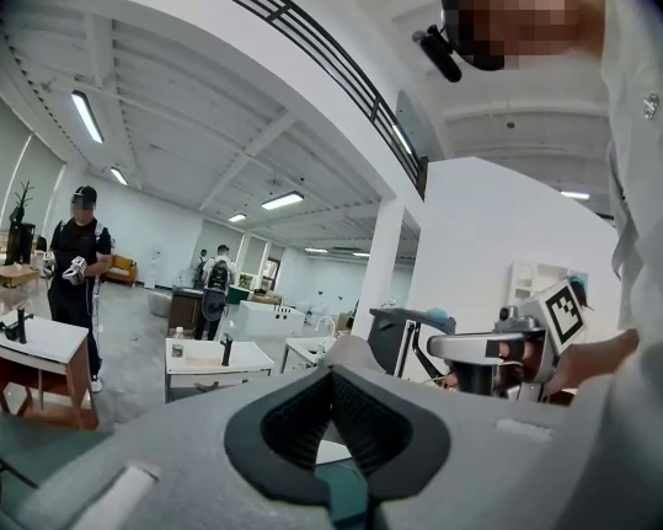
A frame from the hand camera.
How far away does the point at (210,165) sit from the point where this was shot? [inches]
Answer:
About 105.0 in.
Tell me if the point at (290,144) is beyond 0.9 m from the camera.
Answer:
Yes.
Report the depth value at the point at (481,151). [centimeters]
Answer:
About 428.3 cm.
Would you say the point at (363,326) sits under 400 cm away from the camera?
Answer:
Yes.
